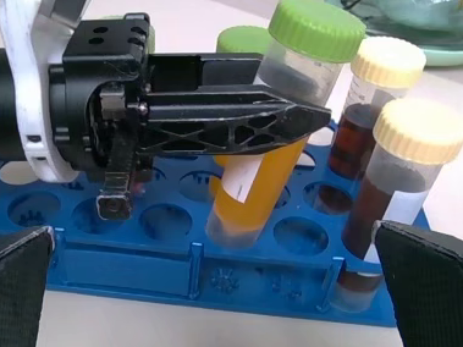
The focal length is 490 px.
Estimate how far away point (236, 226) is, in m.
0.227
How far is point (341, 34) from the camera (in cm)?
16.9
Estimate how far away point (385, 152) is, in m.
0.195
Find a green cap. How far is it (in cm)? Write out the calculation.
Position in the image: (317, 29)
Edges: (274, 11), (358, 47)
Size in pixels = sqrt((358 - 274)^2 + (47 - 11)^2) = 91 px
True size ≈ 3.3 cm
Depth = focal length * true size / size in pixels = 490 * 3.3 / 91 = 17.8 cm
